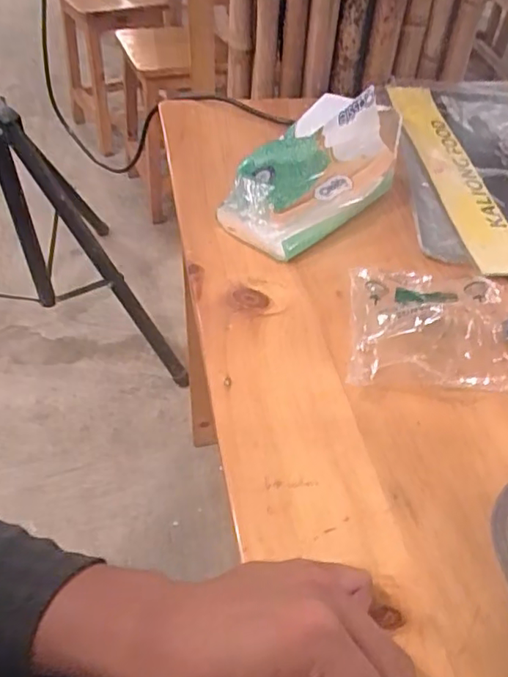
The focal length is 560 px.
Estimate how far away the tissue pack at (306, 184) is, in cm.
56.7
